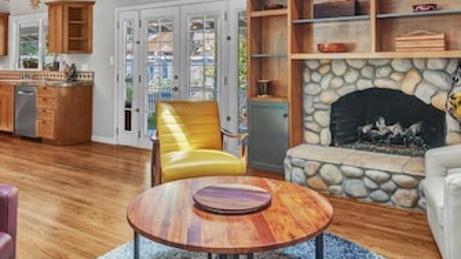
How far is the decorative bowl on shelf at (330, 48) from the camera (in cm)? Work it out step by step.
Edge pixels: (317, 48), (348, 47)
Physical size ≈ 30.8 cm
Apparent size = sqrt((348 - 317)^2 + (48 - 47)^2) = 31 px
Focal length ≈ 430 px
Depth = focal length * physical size / apparent size = 430 * 30.8 / 31 = 427.2 cm
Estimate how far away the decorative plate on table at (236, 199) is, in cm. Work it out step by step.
Edge pixels: (192, 199), (271, 199)
Physical size ≈ 39.7 cm
Apparent size = 271 - 192 = 79 px
Depth = focal length * physical size / apparent size = 430 * 39.7 / 79 = 216.1 cm
